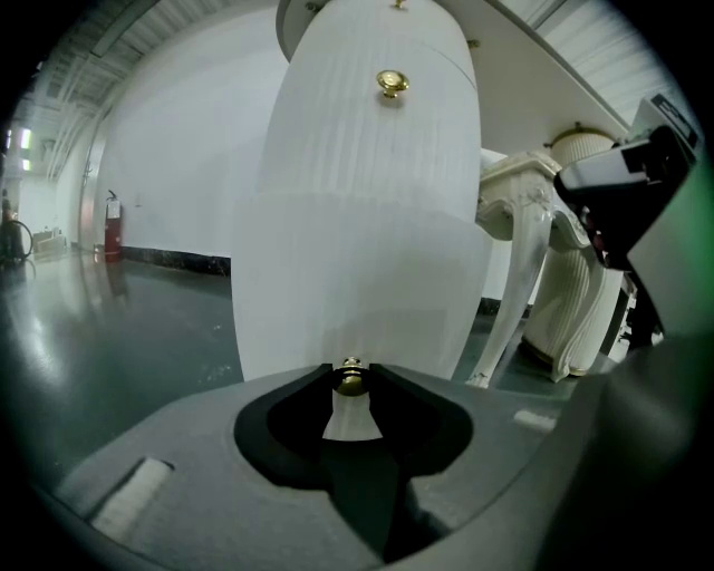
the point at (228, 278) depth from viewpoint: 65.7 centimetres
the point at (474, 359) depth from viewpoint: 37.4 centimetres
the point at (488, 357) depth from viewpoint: 21.0 centimetres
